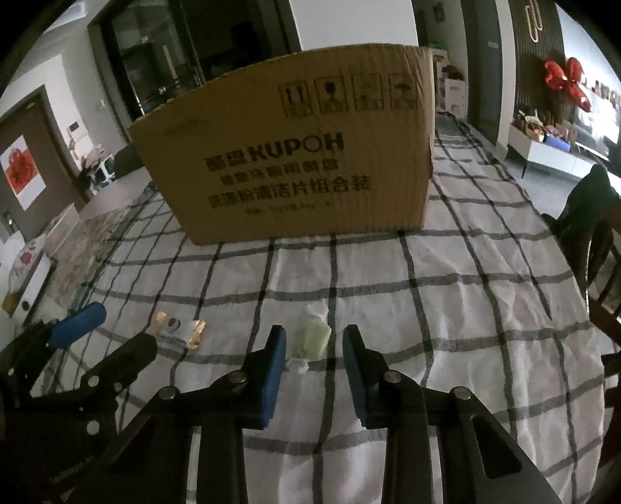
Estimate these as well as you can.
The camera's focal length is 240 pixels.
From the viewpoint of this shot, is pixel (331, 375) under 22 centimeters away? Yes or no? yes
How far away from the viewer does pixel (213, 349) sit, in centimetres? 15.6
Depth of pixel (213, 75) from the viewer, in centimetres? 106.3
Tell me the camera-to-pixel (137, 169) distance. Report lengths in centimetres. 69.0
